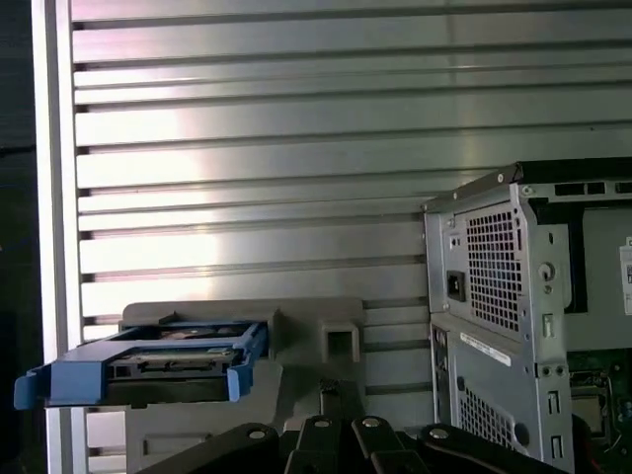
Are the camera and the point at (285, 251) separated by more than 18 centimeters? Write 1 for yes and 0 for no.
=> 1
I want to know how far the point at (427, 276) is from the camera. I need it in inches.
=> 14.4
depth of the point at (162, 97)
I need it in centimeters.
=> 36.6
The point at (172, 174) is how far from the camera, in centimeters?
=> 36.4
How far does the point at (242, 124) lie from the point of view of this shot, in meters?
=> 0.366
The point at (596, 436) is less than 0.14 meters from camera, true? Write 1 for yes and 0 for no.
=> 0
